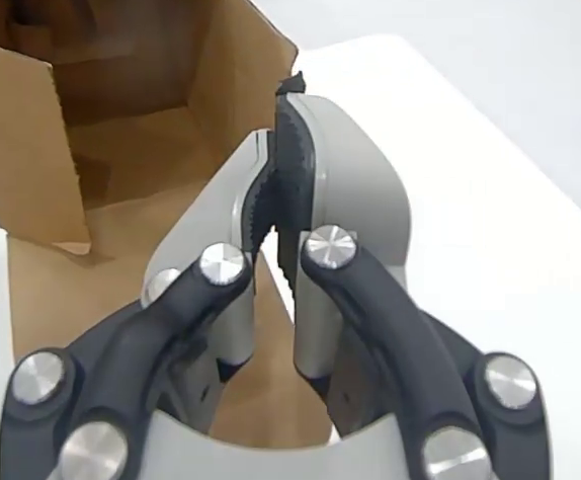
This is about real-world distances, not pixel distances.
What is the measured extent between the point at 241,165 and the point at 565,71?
156.1cm

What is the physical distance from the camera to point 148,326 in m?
0.08

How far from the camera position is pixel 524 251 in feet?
1.34

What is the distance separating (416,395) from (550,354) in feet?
1.12

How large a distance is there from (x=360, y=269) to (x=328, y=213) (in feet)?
0.05

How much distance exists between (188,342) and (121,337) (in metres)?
0.01

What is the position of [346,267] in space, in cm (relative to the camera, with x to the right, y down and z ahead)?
(1.0, 0.4, 8.5)

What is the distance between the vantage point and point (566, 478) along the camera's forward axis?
0.32m

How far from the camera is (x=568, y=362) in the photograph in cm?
35.6

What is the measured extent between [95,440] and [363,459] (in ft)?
0.11

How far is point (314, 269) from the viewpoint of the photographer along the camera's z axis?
3.39 inches

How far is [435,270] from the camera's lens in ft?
1.34

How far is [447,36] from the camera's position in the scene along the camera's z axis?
4.755 ft

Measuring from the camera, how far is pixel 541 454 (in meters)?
0.07

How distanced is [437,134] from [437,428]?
465 mm

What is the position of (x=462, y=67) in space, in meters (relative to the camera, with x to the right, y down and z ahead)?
(0.522, -0.515, 1.369)

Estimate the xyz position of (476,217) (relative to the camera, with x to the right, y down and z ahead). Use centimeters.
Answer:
(16.7, -2.0, 43.2)

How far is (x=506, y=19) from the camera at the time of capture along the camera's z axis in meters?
1.48
